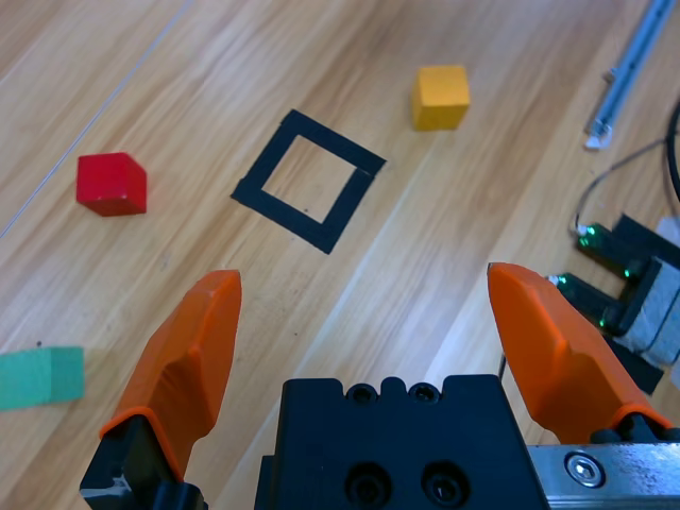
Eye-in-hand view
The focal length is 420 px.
**Question:** Which is closer to the camera if you compare the spot at pixel <329, 472> and the green cube near <41, 376>?
**Answer:** The spot at pixel <329, 472>.

**Question:** Guess how far the metal rail near <638, 64> is from the lens. Give it in cm.
**Answer:** 38.7 cm.

**Question:** Camera-to-spot at pixel <73, 57> range in cm?
**Answer:** 40.3 cm.

**Question:** How far is the red cube near <112, 184> located from the green cube near <41, 376> in cm?
**Answer:** 15.2 cm.

**Question:** Compare the black tape square near <338, 139> with the red cube near <112, 184>: which one is closer to the camera?
**Answer:** The red cube.

**Question:** please estimate depth for the yellow cube near <441, 96>
Give it in cm.
**Answer:** 34.9 cm.

**Question:** What distance is there between the metal rail near <638, 64> and the yellow cube near <441, 96> in cm?
**Answer:** 20.3 cm.

**Question:** What depth would a depth sensor at the camera report for the spot at pixel <534, 343> in cm?
**Answer:** 10.7 cm.

